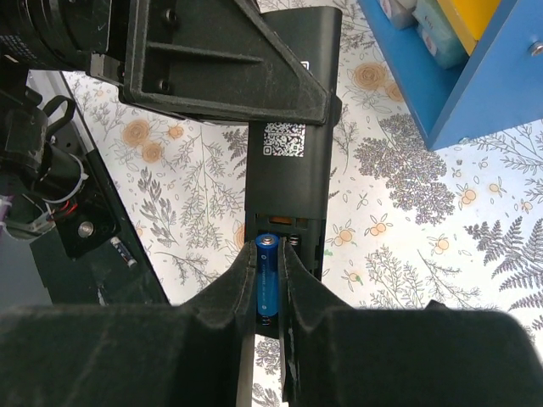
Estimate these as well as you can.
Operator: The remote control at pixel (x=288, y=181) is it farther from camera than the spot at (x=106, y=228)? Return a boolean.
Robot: false
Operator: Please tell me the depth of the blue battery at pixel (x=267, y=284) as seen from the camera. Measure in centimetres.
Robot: 14.3 cm, roughly.
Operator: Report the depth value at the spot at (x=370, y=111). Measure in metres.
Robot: Close to 0.382 m.
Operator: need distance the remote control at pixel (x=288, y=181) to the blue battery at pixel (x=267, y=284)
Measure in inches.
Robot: Approximately 1.8 in.
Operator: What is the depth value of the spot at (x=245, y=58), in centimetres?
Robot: Maybe 13.8 cm.
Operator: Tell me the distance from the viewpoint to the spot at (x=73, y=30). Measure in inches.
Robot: About 6.5 in.
